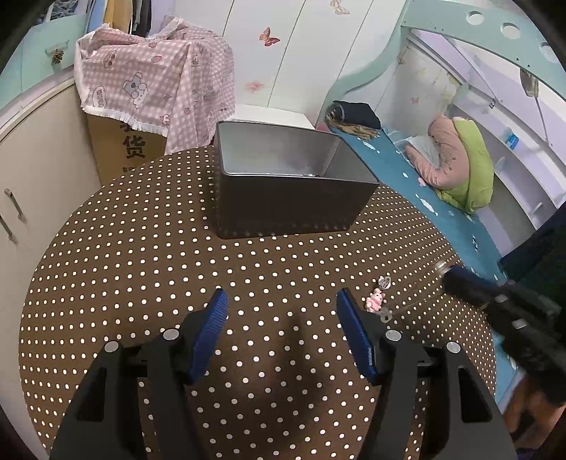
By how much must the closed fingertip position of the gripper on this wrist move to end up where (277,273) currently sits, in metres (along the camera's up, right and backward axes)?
(0.005, -0.005, -0.050)

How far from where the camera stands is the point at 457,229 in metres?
0.965

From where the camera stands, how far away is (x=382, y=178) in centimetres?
99.3

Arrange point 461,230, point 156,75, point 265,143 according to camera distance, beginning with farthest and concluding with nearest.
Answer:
point 461,230 > point 156,75 > point 265,143

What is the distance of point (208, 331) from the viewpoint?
8.2 centimetres

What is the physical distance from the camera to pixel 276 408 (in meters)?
0.113

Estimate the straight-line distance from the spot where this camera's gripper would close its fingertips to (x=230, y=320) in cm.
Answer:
4.8

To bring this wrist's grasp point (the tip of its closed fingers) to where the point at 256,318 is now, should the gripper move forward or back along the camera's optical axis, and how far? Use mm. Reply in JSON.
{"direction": "forward", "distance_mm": 22}

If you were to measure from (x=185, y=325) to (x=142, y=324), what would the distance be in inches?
3.05

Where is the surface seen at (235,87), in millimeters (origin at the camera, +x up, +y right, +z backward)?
(966, -314, -1151)

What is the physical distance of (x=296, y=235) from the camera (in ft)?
0.700

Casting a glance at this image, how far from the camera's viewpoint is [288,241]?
0.206m

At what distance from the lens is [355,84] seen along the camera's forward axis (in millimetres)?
1198

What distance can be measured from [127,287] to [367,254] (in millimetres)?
228

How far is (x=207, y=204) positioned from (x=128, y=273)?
0.338ft

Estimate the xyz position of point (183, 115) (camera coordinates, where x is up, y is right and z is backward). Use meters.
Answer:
(0.369, -0.306, -0.541)

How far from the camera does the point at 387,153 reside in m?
1.258

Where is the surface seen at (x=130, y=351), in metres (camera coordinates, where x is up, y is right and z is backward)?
(-0.045, -0.061, -0.061)

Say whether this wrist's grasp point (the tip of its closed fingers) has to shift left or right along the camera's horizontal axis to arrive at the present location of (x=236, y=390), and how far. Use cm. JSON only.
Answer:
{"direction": "left", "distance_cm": 3.1}

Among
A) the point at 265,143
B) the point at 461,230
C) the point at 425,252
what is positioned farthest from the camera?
the point at 461,230

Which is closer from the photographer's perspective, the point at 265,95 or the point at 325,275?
the point at 325,275

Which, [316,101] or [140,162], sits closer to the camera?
[140,162]

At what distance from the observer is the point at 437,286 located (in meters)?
0.224

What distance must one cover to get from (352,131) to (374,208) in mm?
1183

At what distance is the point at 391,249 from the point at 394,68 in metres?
1.664

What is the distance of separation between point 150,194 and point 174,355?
0.619 feet

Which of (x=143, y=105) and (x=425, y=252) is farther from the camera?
(x=143, y=105)
